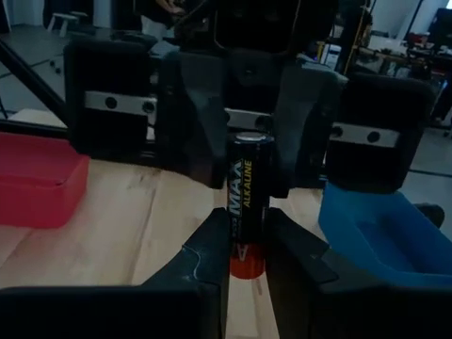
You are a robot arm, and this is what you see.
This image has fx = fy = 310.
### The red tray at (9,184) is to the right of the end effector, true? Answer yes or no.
No.

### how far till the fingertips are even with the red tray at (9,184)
21.5 cm.

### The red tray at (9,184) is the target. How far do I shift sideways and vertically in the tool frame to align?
24.0 cm left, then 7.7 cm down.

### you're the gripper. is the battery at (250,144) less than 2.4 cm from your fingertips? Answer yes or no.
No.

